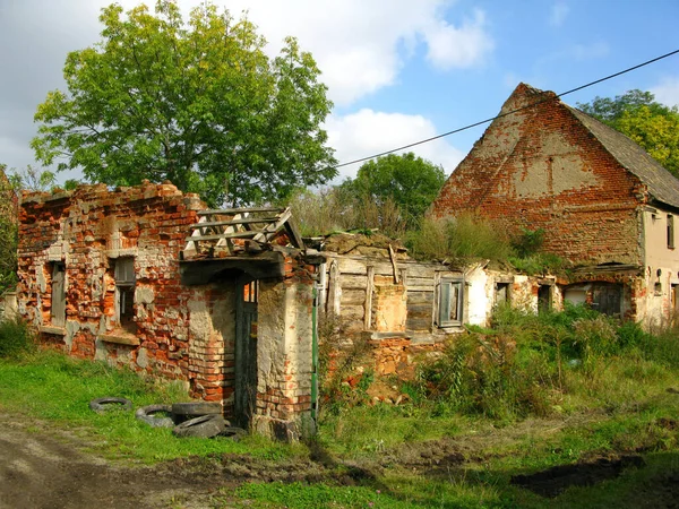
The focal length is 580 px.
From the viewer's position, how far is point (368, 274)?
12.8 m

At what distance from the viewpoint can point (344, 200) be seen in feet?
73.9

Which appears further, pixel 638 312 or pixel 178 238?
pixel 638 312

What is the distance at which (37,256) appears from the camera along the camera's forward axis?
42.1 feet

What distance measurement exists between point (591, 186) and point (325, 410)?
1336 cm

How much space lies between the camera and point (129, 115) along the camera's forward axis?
63.5 ft

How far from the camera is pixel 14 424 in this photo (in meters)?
7.98

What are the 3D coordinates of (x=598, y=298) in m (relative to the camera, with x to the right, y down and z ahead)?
(8.09, 1.36, 18.14)

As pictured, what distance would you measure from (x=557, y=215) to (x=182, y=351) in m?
14.2

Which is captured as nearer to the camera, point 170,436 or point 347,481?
point 347,481

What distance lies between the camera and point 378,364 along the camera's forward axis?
12.7 m

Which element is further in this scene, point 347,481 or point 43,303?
point 43,303

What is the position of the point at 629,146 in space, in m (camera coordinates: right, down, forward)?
(11.17, -4.16, 22.30)

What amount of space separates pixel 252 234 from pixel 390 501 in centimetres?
402

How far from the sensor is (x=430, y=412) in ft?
33.4

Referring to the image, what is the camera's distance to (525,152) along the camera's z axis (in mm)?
20344

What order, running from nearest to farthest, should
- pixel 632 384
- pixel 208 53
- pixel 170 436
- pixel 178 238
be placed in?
1. pixel 170 436
2. pixel 178 238
3. pixel 632 384
4. pixel 208 53

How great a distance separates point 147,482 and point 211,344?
113 inches

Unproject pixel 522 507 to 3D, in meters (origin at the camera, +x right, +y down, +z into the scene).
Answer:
(1.86, 2.57, 5.88)

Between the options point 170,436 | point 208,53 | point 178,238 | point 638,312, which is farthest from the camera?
point 208,53

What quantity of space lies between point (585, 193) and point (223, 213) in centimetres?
1385

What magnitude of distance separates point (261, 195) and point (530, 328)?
10748mm

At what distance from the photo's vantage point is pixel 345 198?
23312 millimetres
